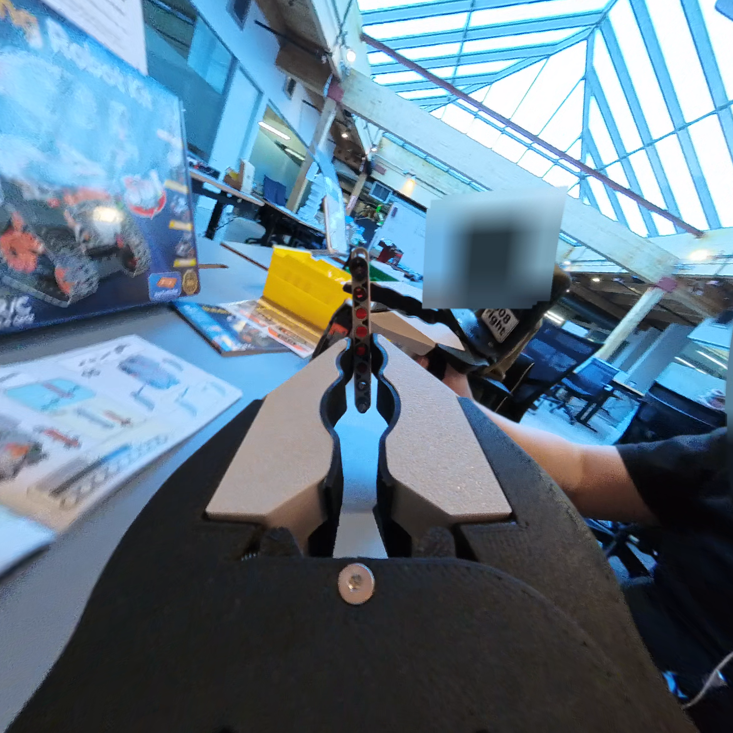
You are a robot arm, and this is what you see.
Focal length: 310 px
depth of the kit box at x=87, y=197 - 26.2 cm
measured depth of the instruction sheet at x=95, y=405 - 22.1 cm
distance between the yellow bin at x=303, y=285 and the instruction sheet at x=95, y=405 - 44.8 cm
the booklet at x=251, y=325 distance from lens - 48.3 cm
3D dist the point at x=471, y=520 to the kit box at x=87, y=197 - 37.0 cm
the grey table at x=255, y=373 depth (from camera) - 37.3 cm
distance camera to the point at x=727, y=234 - 492.7 cm
